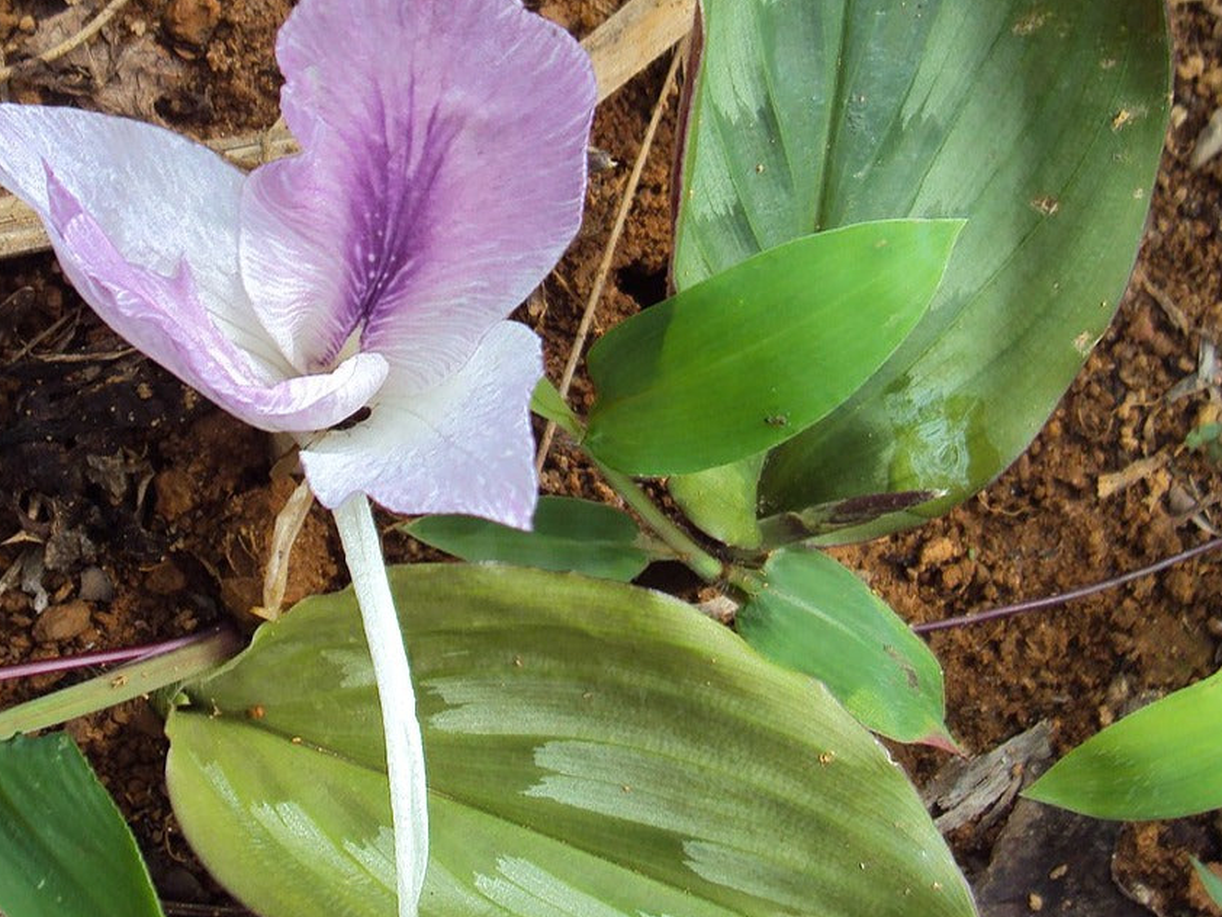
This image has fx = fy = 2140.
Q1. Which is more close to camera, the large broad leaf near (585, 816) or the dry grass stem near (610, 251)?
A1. The large broad leaf

